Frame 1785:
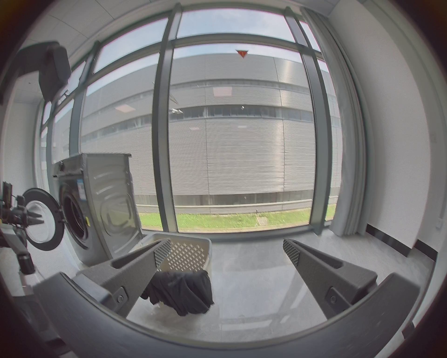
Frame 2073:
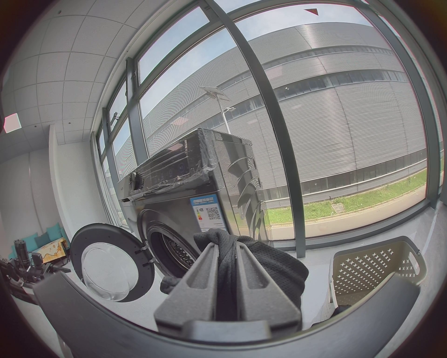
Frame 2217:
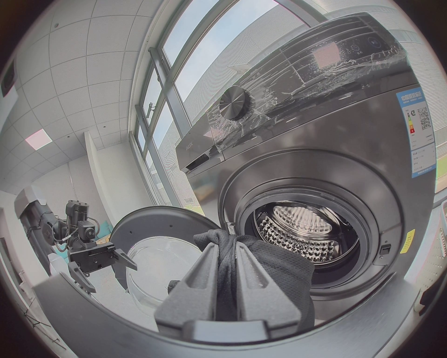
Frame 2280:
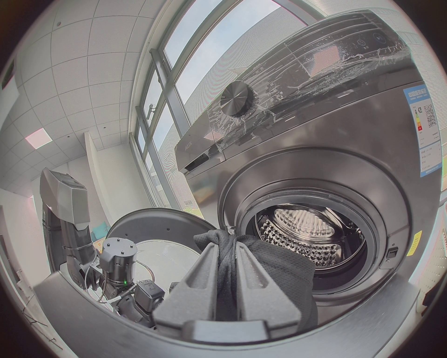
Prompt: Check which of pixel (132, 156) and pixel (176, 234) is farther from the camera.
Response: pixel (132, 156)

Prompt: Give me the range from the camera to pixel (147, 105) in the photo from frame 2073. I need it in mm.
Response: Maybe 1244 millimetres.

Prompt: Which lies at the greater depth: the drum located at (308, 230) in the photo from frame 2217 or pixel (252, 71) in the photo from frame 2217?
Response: The drum located at (308, 230) in the photo from frame 2217 is the more distant one.

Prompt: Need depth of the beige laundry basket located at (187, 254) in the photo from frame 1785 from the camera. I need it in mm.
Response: I'd say 620 millimetres.

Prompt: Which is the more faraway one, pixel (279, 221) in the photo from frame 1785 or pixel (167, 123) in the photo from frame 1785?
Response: Pixel (279, 221) in the photo from frame 1785 is the farther one.

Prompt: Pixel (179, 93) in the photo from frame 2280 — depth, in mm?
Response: 1308 millimetres, roughly.

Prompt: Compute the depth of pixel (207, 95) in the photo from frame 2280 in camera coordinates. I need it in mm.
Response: That's 1035 millimetres.

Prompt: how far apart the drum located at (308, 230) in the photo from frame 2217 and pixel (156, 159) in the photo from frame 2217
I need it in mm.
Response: I get 2772 millimetres.

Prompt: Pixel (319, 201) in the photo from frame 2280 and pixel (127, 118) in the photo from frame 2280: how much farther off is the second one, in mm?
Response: 2321 millimetres farther.

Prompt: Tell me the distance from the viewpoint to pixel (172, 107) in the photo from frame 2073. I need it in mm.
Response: Around 1057 millimetres.

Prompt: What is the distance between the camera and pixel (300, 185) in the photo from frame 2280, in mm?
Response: Pixel (300, 185) in the photo from frame 2280 sits about 170 millimetres away.

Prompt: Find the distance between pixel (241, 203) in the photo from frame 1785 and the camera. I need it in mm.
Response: Depth: 1089 millimetres.

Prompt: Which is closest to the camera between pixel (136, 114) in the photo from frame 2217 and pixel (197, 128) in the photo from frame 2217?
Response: Pixel (197, 128) in the photo from frame 2217, by the look of it.

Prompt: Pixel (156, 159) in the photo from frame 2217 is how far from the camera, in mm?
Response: I'd say 2429 millimetres.

